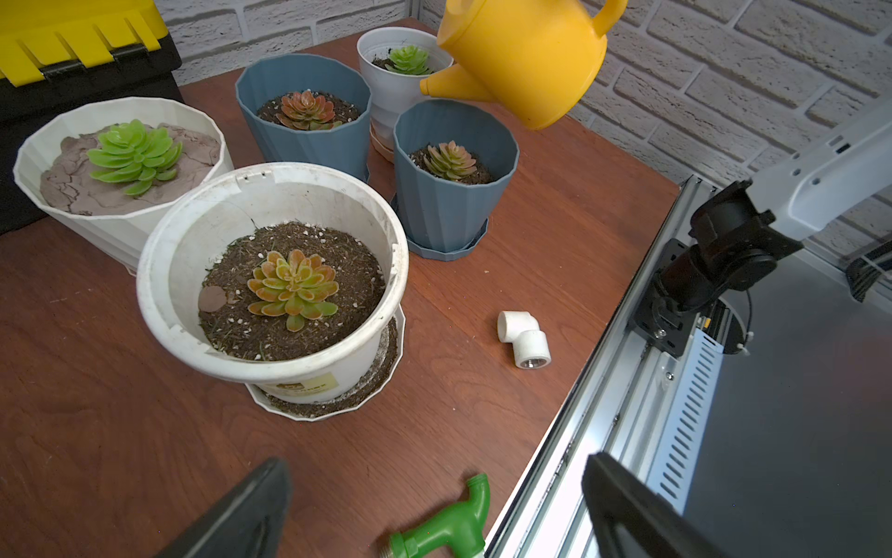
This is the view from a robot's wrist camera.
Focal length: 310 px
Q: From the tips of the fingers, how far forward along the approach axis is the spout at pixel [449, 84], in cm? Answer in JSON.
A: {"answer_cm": 29.7}
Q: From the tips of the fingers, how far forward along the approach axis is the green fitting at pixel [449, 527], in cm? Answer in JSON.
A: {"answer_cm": 8.2}
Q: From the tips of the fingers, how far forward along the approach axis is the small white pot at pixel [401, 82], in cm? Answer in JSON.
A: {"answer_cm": 40.5}
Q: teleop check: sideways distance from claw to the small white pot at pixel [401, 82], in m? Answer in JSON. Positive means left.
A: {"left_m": 0.048}
